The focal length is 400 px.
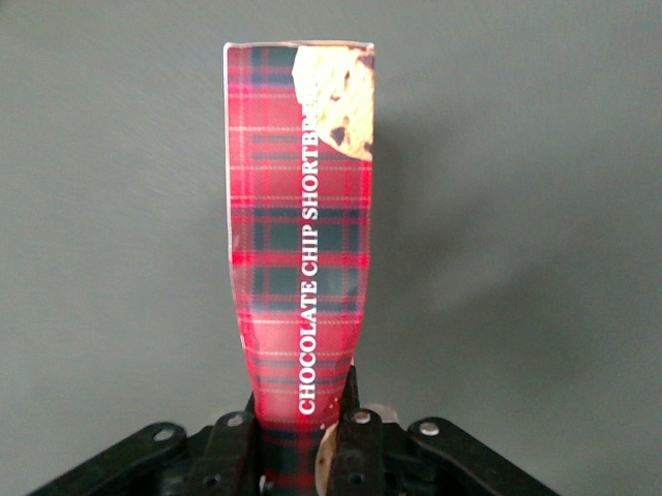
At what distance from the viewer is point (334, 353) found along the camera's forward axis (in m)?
0.11

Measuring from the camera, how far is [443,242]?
199 millimetres

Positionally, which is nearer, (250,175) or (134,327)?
(250,175)

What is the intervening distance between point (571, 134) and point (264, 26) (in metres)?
0.15

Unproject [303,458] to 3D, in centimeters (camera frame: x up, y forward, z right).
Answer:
(-6.0, 11.7, -0.9)

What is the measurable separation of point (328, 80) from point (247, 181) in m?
0.03

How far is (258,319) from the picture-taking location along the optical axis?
112 millimetres

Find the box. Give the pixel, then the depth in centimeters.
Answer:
[305,222], 10.9 centimeters

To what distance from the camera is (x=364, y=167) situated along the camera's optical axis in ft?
0.35

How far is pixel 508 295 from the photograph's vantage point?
0.661 feet

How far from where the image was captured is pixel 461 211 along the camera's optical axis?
0.20m

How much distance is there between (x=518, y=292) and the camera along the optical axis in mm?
201

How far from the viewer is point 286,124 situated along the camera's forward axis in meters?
0.10

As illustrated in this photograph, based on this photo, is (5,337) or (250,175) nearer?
(250,175)

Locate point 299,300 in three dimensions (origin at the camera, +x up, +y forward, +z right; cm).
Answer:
(-1.3, 11.2, -1.0)

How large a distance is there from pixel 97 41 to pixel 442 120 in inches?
6.60

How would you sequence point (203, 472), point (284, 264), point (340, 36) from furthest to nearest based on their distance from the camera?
point (340, 36) → point (284, 264) → point (203, 472)

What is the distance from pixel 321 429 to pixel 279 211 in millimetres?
64
